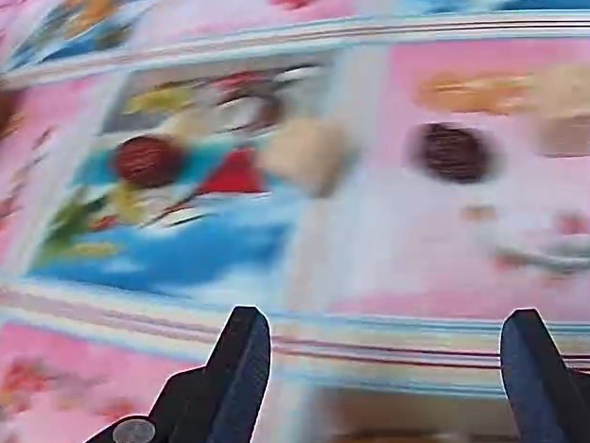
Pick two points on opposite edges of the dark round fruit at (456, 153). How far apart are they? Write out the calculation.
Actual span ≈ 2.9 cm
Edges: (416, 145), (490, 161)
Apparent span = sqrt((490 - 416)^2 + (161 - 145)^2) = 76 px
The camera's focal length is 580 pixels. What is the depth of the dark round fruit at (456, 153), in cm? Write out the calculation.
Distance from the camera = focal length * actual span / apparent span = 580 * 2.9 / 76 = 22.1 cm
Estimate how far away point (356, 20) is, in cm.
27.7
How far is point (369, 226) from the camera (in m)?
0.199
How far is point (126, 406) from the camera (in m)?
0.172
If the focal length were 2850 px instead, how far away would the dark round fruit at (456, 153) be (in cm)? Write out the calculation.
Distance from the camera = focal length * actual span / apparent span = 2850 * 2.9 / 76 = 108.8 cm
